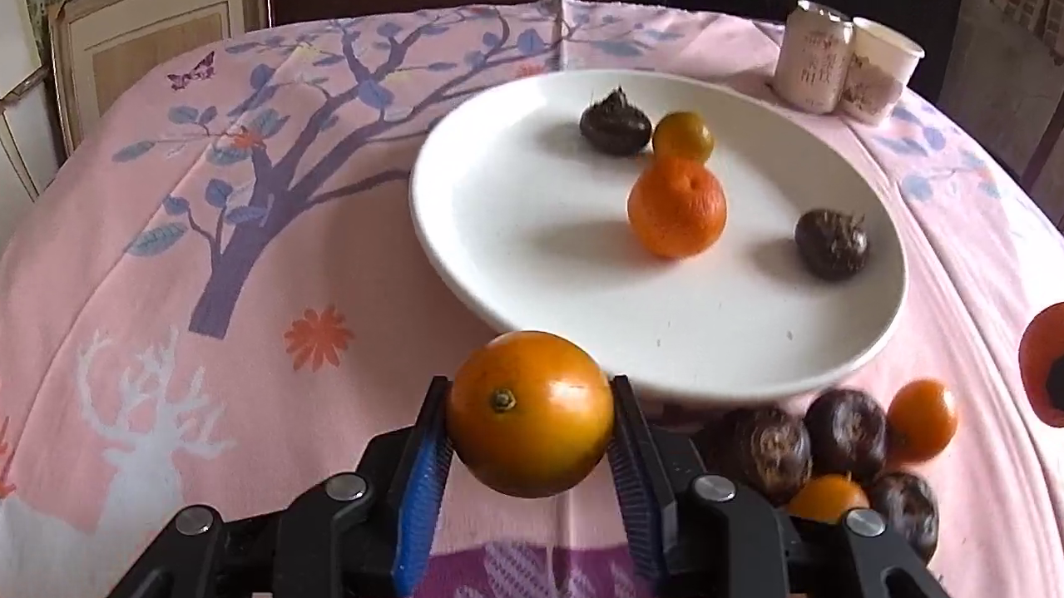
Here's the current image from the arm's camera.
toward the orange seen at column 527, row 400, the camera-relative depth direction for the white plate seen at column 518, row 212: closer
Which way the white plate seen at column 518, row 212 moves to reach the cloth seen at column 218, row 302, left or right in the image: left.
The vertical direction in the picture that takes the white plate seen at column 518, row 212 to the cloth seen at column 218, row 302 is down.
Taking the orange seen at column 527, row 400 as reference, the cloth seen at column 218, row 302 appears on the left side in the photo.
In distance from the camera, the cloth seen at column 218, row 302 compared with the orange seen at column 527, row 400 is farther.
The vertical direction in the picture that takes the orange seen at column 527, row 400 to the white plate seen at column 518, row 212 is up.
